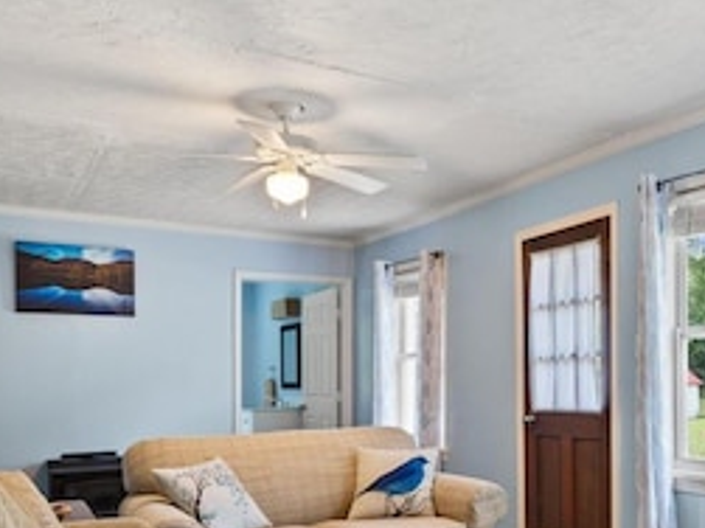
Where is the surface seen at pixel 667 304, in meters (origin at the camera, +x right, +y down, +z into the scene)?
(1.57, 0.19, 3.62)

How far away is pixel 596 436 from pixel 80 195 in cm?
375

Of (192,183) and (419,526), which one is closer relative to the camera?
(419,526)

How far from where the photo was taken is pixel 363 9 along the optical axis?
2875 mm

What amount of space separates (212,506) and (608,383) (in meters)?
2.11

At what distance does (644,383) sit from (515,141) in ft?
4.89

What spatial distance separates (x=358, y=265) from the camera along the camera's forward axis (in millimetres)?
7021

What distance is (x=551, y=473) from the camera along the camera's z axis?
4.36 m

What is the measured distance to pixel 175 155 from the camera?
4.70 metres

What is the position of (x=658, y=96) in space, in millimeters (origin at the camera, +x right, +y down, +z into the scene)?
(1408, -760, 3474)

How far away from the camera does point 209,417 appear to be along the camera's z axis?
6415 millimetres

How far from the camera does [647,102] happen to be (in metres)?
3.55

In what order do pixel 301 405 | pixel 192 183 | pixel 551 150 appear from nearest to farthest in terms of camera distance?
pixel 551 150
pixel 192 183
pixel 301 405

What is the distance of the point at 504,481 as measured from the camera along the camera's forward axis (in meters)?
4.80

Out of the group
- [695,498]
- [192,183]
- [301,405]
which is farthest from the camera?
[301,405]

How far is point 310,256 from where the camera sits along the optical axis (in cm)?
696

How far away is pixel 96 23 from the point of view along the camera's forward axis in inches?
124

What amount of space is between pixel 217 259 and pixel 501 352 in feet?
8.63

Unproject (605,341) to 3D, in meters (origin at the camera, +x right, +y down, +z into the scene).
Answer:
(1.39, 0.42, 4.04)

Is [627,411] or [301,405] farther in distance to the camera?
[301,405]

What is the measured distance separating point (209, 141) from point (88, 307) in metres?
2.24

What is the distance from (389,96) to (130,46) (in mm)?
1047

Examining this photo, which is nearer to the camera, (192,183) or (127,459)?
(127,459)
